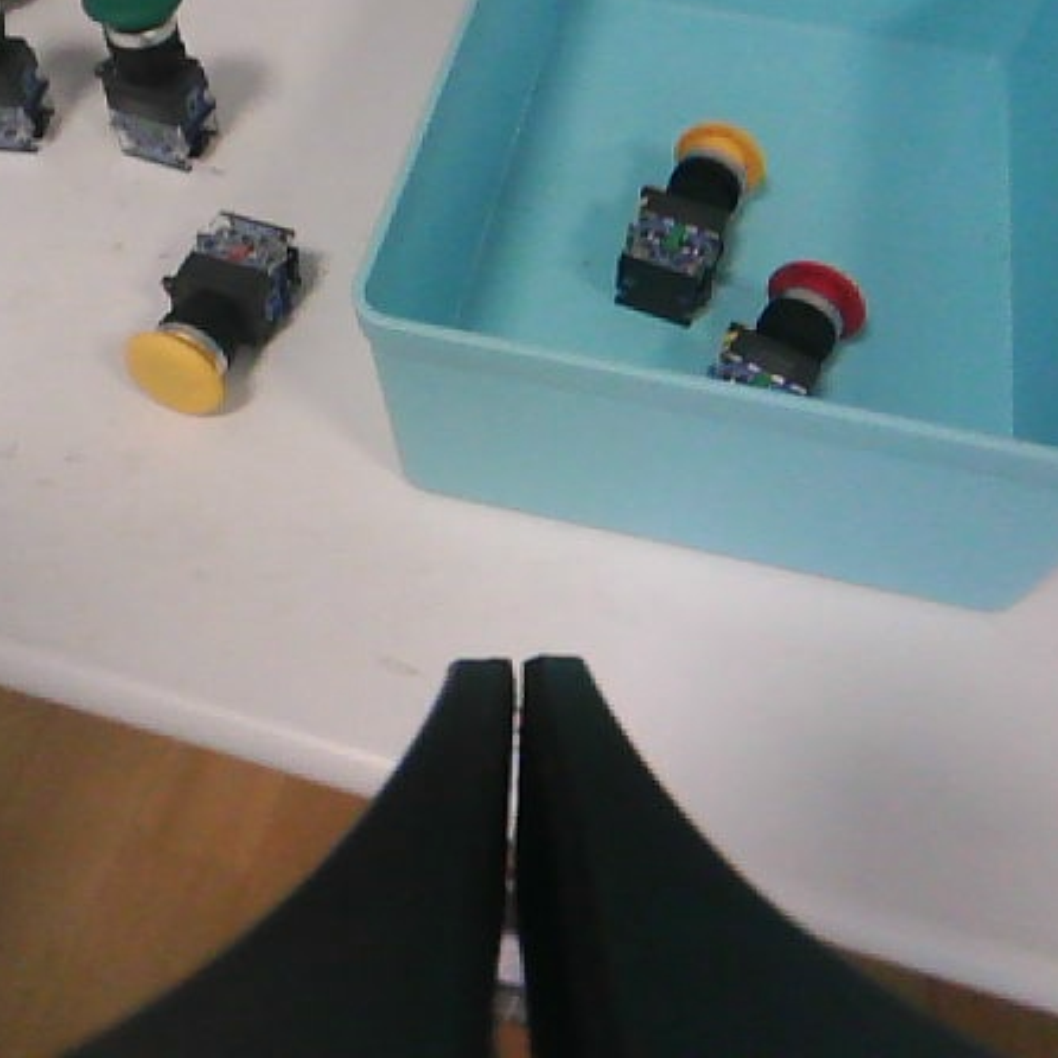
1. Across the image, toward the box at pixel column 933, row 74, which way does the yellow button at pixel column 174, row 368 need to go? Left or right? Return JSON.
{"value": "right"}
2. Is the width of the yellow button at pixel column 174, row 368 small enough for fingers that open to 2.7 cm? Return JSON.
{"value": false}
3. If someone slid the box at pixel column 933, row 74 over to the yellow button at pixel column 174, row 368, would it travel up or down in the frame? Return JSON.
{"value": "down"}
